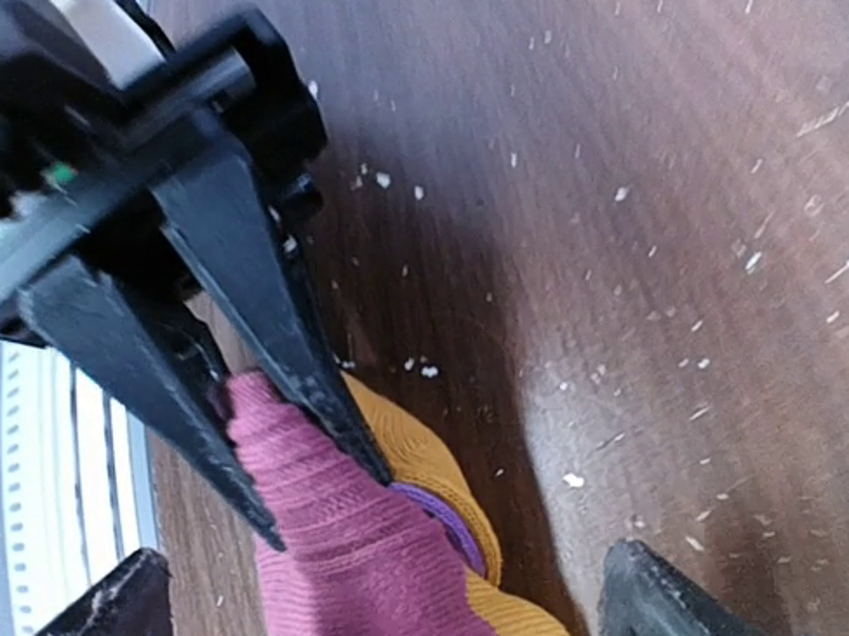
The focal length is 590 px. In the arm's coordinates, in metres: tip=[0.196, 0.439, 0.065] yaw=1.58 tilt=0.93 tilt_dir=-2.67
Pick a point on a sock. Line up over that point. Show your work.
Sock: at (373, 602)
Where the gripper would land: (445, 572)
Error right in the image: about -0.011 m
Error up in the image: about -0.005 m
Image right, in the arm's axes = (cos(yaw), sin(yaw)) = (cos(1.58), sin(1.58)) = (-0.009, 1.000)
Image up, in the arm's axes = (-sin(yaw), cos(yaw)) = (-1.000, -0.009)
Move = error right * image right + error up * image up = -0.011 * (-0.009, 1.000) + (-0.005) * (-1.000, -0.009) = (0.005, -0.011) m
New position = tip + move = (0.196, 0.439) + (0.005, -0.011) = (0.201, 0.428) m
Distance to move = sqrt(0.005^2 + (-0.011)^2) = 0.012 m
Lined up before moving (within 0.02 m)? 0.012 < 0.02, so yes
